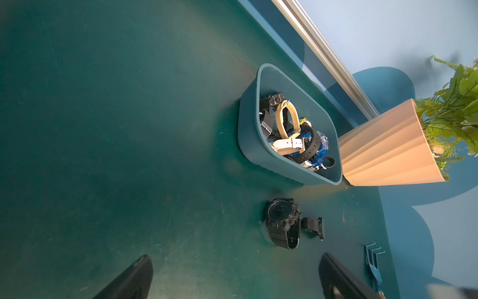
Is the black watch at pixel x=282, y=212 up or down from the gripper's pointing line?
down

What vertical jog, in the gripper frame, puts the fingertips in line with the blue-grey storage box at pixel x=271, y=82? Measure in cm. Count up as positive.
6.3

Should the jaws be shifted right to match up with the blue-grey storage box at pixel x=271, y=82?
Yep.

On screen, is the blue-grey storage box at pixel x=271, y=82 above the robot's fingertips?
Yep.

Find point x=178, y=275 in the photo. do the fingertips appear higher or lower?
Higher.

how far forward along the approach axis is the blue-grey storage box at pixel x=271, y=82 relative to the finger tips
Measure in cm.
26.3

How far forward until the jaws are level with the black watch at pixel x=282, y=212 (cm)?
12.6

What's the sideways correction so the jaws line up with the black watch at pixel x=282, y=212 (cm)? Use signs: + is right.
6.9

